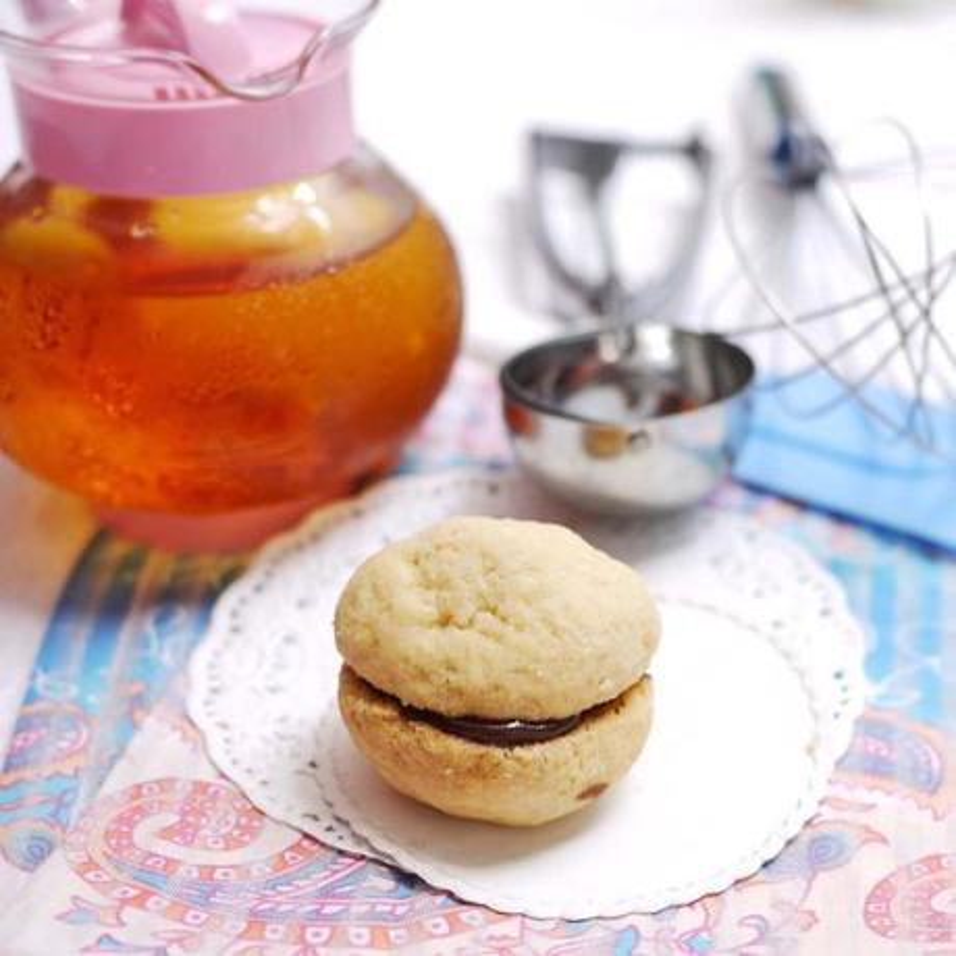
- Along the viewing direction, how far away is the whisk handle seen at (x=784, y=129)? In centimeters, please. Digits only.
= 61.9
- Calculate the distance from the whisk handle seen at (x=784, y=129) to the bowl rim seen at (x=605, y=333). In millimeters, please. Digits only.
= 119
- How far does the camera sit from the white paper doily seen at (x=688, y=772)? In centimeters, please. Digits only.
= 43.5
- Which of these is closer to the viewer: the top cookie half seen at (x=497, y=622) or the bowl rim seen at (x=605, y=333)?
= top cookie half
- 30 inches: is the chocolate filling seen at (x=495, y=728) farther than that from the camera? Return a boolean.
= False
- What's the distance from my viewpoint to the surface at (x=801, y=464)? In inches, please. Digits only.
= 20.5
